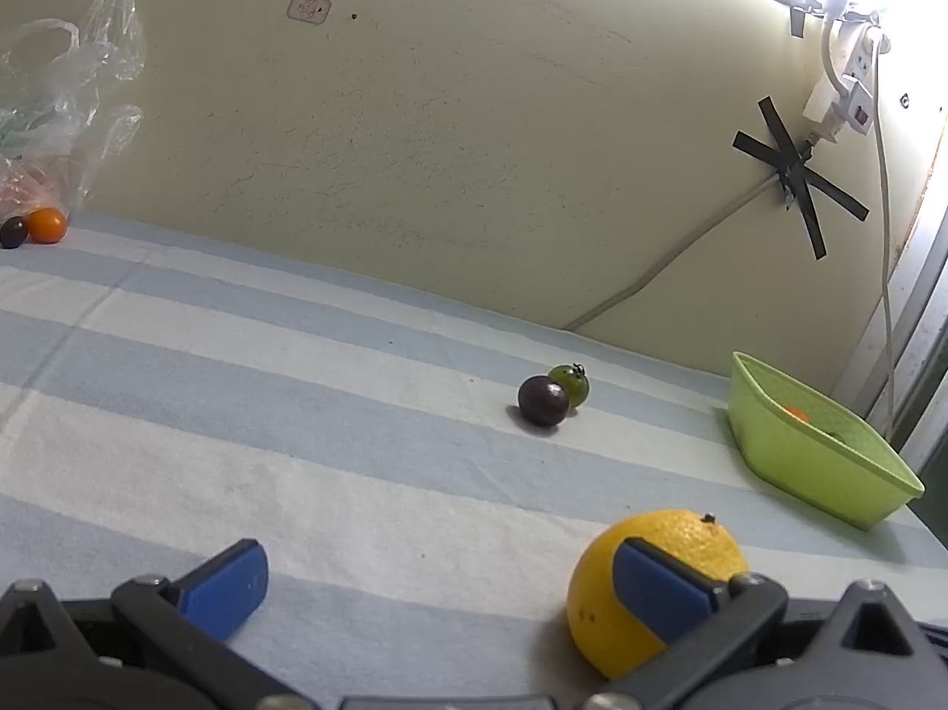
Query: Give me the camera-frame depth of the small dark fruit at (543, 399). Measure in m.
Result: 0.30 m.
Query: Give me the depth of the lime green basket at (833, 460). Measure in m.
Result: 0.31 m.
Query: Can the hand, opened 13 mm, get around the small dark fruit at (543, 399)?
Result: No.
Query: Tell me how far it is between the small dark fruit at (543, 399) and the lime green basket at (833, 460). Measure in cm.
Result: 22 cm.
